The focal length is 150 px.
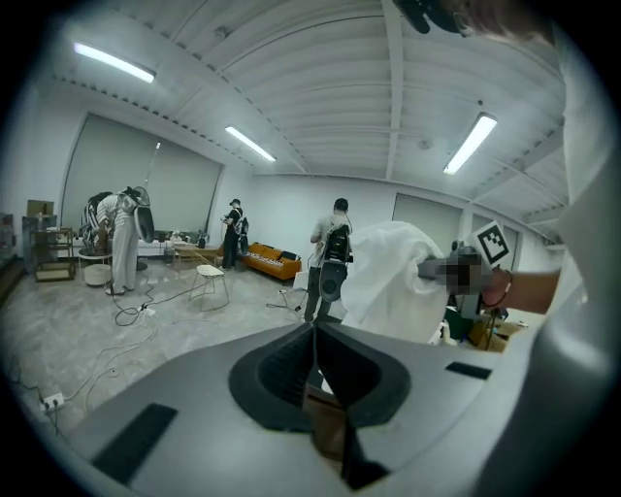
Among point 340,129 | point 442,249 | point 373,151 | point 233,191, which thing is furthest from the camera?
point 233,191

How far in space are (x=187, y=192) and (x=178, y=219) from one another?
710mm

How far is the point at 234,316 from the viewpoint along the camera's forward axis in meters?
1.634

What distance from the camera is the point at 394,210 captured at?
288.6 cm

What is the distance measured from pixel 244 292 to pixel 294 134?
9.631 ft

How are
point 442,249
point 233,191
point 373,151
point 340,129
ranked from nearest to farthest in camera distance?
point 340,129, point 373,151, point 442,249, point 233,191

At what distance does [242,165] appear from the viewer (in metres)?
3.729

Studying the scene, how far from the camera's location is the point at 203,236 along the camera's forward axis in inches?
129.80

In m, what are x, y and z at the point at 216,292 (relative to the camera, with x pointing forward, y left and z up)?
(2.053, 1.512, -0.694)

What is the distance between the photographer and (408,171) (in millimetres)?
2385

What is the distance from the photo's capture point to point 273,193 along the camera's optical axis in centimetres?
395.3

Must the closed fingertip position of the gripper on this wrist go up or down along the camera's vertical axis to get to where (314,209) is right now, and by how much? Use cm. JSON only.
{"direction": "up", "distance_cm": 103.1}

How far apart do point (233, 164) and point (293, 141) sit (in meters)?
2.136

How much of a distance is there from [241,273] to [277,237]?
52.32 inches

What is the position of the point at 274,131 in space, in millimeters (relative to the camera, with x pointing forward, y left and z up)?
(2085, 647, 2032)

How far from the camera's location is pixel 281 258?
11.769ft

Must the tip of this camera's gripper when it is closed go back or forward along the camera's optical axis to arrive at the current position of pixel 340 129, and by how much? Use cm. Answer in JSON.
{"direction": "forward", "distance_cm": 176.0}

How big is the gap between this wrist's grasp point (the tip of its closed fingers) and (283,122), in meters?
2.828

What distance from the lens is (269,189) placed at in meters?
4.005

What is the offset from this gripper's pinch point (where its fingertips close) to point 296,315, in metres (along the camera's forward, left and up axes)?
(1.945, 0.234, -0.937)

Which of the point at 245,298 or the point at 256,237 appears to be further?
the point at 256,237

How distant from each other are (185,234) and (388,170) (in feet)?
15.814

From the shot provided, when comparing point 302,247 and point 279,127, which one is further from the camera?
point 302,247

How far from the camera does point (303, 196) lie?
3.610m

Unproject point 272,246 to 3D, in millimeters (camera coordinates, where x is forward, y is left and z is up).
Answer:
(3952, 1087, 88)

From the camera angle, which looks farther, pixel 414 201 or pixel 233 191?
pixel 233 191

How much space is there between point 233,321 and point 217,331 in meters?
0.254
